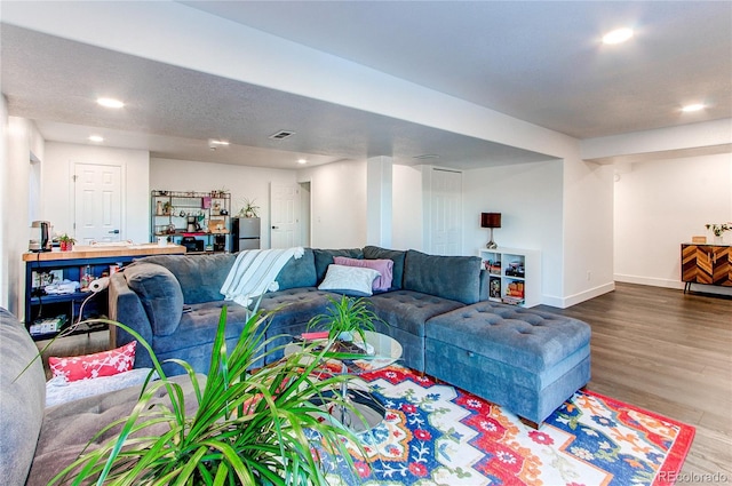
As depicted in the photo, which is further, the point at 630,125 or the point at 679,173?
the point at 679,173

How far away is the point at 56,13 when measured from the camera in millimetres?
1735

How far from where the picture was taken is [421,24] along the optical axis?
2.22m

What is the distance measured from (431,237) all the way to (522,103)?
8.80 feet

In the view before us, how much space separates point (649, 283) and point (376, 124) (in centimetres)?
654

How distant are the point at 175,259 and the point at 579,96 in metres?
4.19

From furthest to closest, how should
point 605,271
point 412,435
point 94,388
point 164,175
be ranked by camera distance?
point 164,175 → point 605,271 → point 412,435 → point 94,388

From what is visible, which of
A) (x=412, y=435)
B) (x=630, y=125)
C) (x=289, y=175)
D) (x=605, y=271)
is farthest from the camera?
(x=289, y=175)

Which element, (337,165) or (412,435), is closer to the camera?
(412,435)

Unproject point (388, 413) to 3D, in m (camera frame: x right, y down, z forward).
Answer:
(0.14, 1.09, 2.30)

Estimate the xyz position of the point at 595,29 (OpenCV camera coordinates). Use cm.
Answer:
(146, -136, 228)

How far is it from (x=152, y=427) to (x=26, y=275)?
339 cm

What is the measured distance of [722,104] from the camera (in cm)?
371

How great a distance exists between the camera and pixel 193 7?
209 centimetres

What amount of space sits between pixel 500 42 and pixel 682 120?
343cm

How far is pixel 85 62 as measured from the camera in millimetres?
2029

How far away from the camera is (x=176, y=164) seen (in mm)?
7301

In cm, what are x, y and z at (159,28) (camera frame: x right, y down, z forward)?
(-115, -120, 200)

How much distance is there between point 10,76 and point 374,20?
2282 millimetres

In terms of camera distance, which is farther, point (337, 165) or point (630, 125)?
point (337, 165)

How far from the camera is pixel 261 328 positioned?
315cm

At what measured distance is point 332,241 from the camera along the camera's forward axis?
297 inches

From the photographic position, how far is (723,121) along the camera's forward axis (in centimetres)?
424
